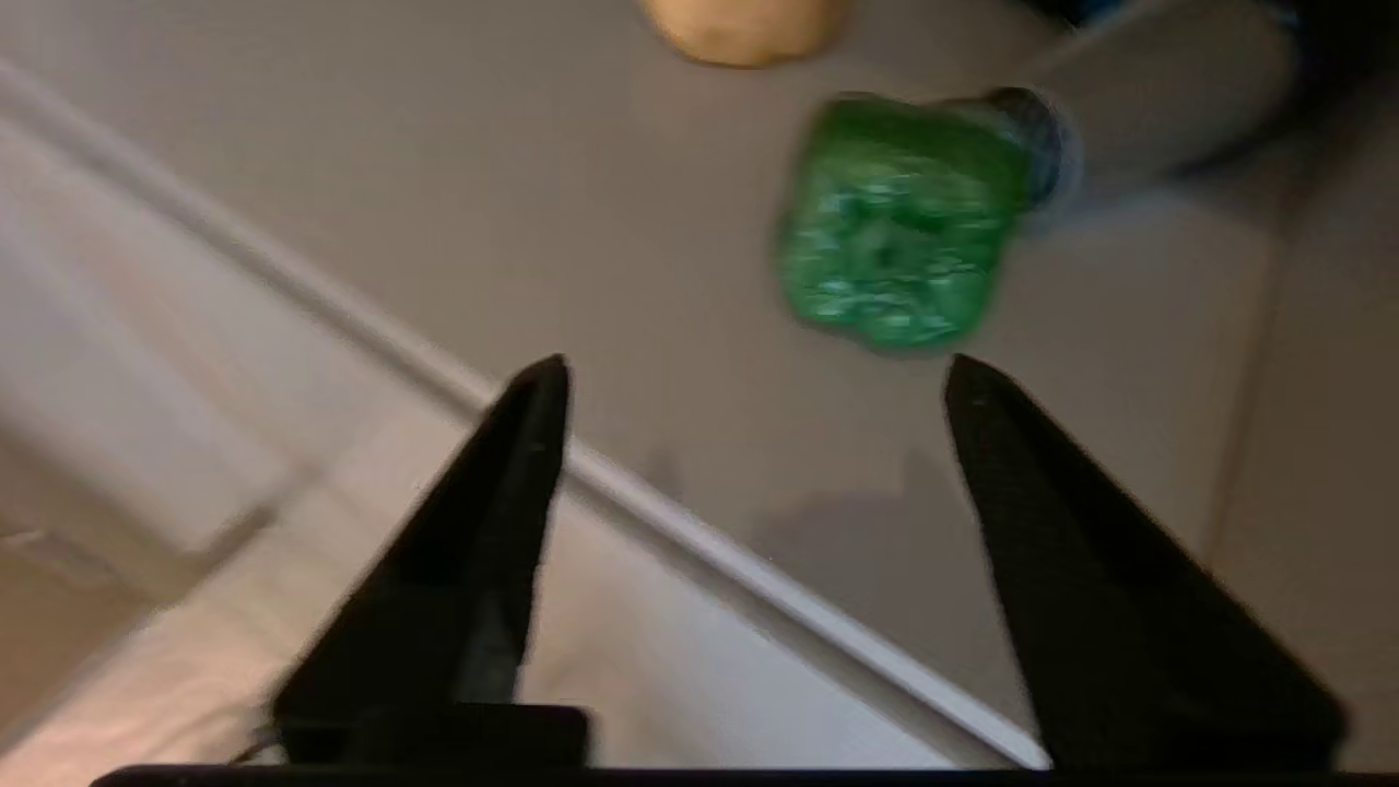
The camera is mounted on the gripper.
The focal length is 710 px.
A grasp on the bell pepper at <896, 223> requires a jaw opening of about 70 millimetres.
